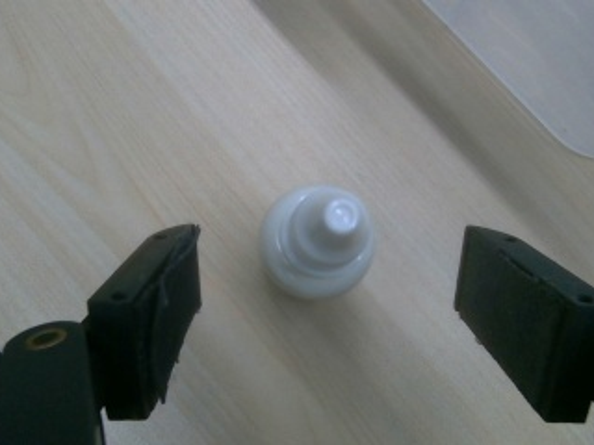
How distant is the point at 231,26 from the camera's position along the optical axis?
0.539ft

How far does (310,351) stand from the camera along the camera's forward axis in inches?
5.85

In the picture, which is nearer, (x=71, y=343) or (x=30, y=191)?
(x=71, y=343)

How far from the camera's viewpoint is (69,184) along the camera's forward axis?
0.150m

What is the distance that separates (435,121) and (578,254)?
0.078 meters

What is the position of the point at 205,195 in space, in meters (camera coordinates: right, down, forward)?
(-0.035, -0.010, 0.153)

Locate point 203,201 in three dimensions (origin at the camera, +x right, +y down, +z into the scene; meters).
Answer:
(-0.036, -0.008, 0.153)

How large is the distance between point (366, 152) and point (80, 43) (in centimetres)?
12.2

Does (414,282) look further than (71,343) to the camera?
Yes

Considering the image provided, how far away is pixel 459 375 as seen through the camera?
15.2 cm

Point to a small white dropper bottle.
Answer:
[318,243]

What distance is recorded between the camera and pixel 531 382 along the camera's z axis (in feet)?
0.245

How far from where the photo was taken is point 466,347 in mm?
153

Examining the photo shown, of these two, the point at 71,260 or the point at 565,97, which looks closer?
the point at 71,260

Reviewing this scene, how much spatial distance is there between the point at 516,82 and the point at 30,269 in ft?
0.677

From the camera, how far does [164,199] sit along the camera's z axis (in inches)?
5.99

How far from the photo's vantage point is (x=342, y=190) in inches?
6.15
